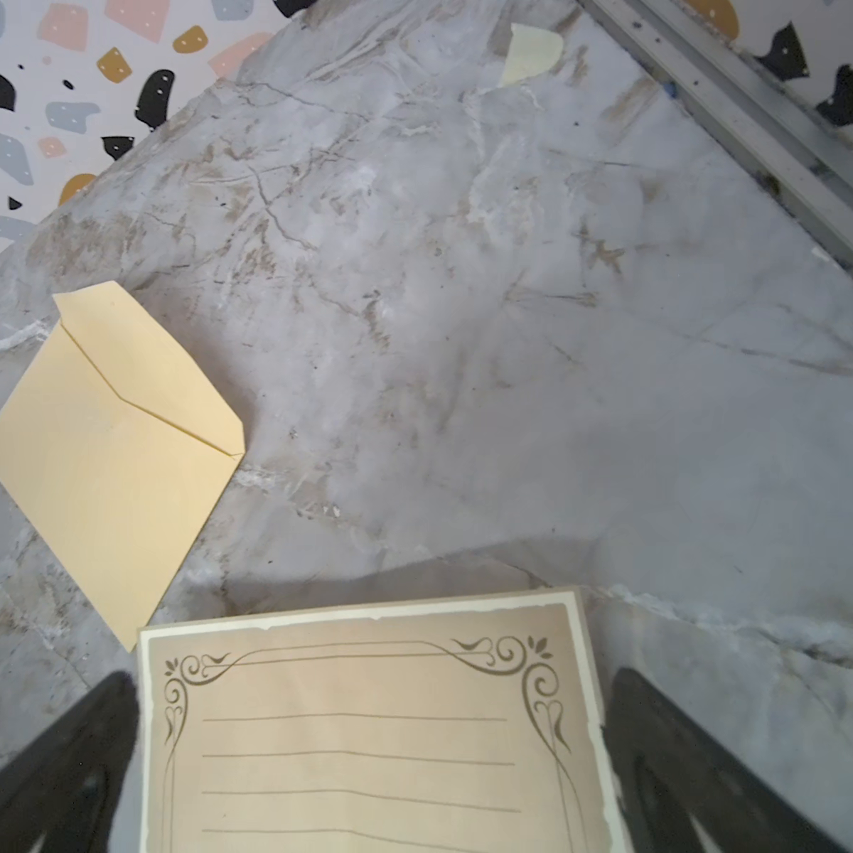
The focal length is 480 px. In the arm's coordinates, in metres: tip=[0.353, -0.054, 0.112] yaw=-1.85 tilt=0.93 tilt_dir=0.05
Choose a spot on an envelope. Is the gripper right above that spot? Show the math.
Envelope: at (110, 448)
Where the gripper would land: (467, 667)
Gap right in the picture ≈ -0.212 m
Gap up in the picture ≈ 0.109 m
Picture right, in the arm's axes = (cos(yaw), sin(yaw)) = (cos(-1.85), sin(-1.85)) = (-0.276, -0.961)
Picture up, in the arm's axes = (-sin(yaw), cos(yaw)) = (0.961, -0.276)
Move = gap right * picture right + gap up * picture up = -0.212 * (-0.276, -0.961) + 0.109 * (0.961, -0.276) = (0.163, 0.174) m
Target = tip + move = (0.353, -0.054) + (0.163, 0.174) = (0.516, 0.120) m
Length of the move = sqrt(0.163^2 + 0.174^2) = 0.238 m
Lined up (within 0.02 m)? 0.238 >= 0.02, so no
